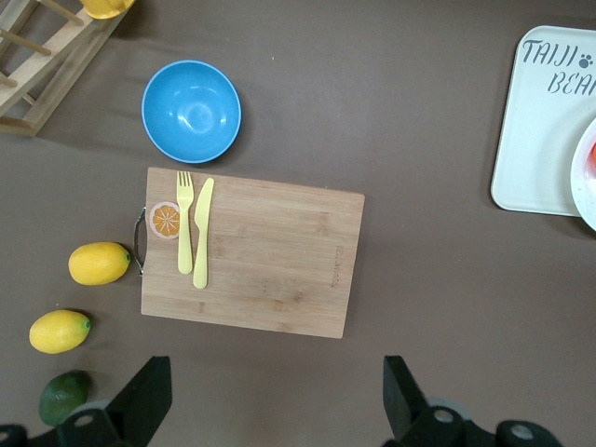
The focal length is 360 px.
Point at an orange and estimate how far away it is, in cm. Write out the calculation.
Position in the image: (164, 216)
Opposite edges: (164, 201), (164, 237)
Size in pixels = 237 − 201 = 36 px
Physical size ≈ 5.6 cm
Depth = focal length × physical size ÷ size in pixels = 360 × 5.6 ÷ 36 = 56.0 cm
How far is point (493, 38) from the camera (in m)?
0.528
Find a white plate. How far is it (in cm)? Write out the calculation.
Position in the image: (551, 107)
Opposite edges: (533, 212), (564, 28)
Size in pixels = √((564 − 533)² + (212 − 28)²) = 187 px
Physical size ≈ 27.2 cm
Depth = focal length × physical size ÷ size in pixels = 360 × 27.2 ÷ 187 = 52.4 cm
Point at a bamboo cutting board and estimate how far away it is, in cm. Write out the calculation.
Position in the image: (282, 242)
Opposite edges: (147, 240), (353, 266)
Size in pixels = √((353 − 147)² + (266 − 240)²) = 208 px
Physical size ≈ 32.5 cm
Depth = focal length × physical size ÷ size in pixels = 360 × 32.5 ÷ 208 = 56.2 cm
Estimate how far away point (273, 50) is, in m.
0.529
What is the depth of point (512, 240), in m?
0.578
